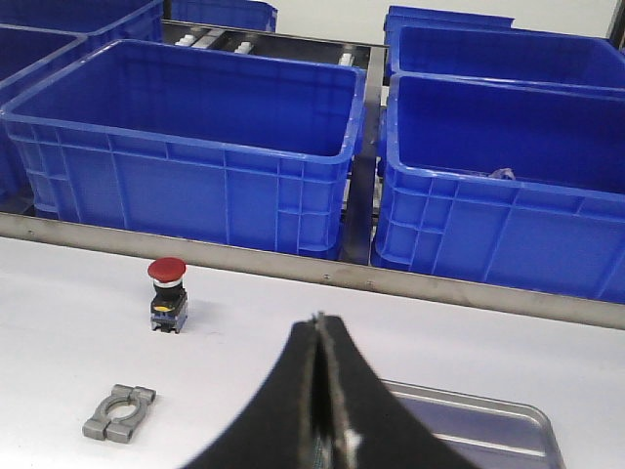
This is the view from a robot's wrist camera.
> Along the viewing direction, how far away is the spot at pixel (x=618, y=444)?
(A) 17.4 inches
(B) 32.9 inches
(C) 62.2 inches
A
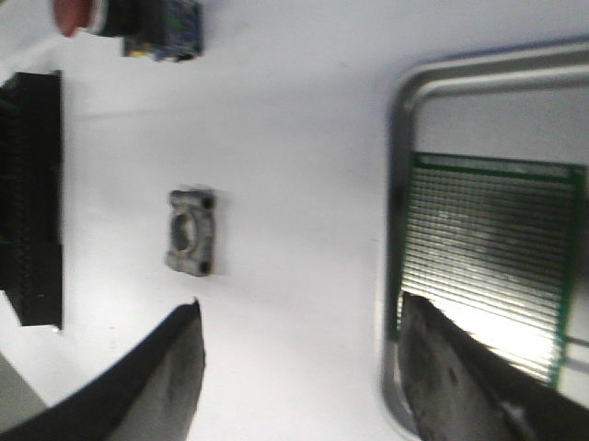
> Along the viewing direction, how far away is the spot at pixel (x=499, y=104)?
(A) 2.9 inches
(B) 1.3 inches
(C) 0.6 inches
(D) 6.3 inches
D
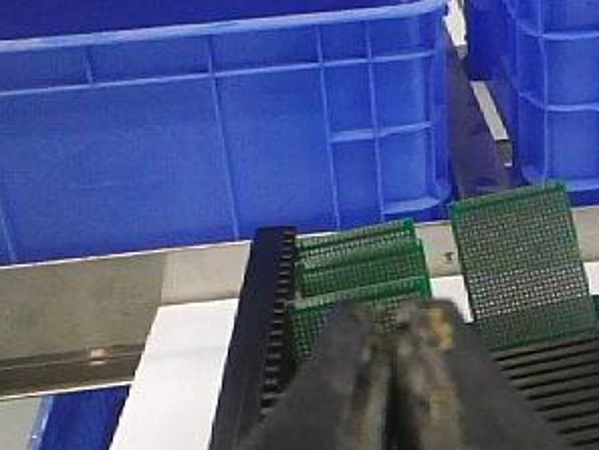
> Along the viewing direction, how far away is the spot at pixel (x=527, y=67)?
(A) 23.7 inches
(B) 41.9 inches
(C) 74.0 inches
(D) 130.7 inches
A
